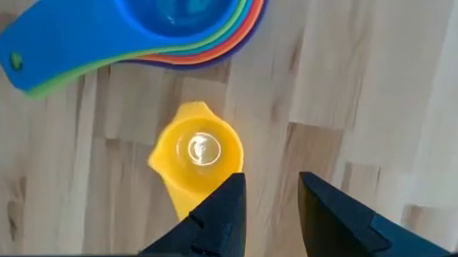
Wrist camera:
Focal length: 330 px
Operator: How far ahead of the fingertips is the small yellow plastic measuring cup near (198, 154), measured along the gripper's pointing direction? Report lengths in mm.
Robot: 104
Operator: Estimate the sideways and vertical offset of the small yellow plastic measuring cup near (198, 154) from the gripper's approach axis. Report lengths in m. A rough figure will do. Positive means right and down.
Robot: [-0.04, 0.04]
